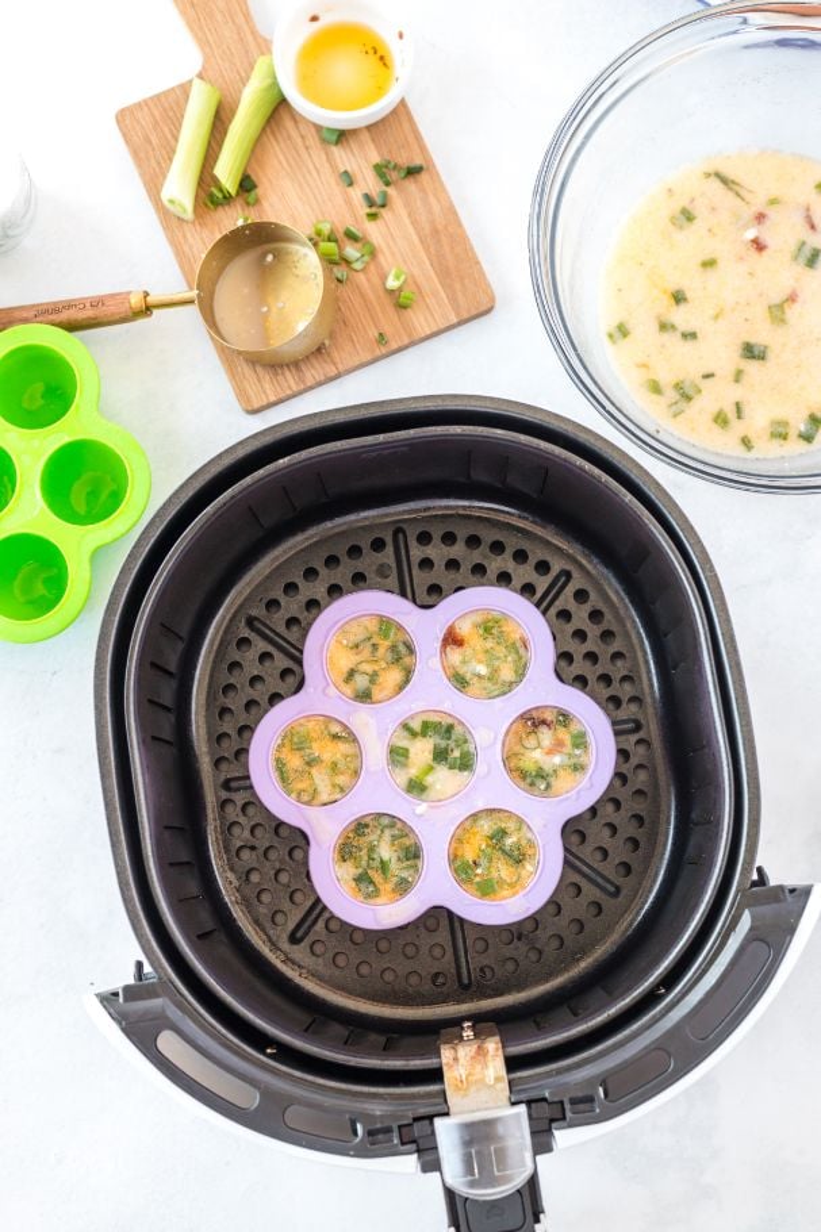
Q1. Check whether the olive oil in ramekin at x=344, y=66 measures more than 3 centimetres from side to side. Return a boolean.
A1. True

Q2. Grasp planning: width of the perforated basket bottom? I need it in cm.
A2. 23.4

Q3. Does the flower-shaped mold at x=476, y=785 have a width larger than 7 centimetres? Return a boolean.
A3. True

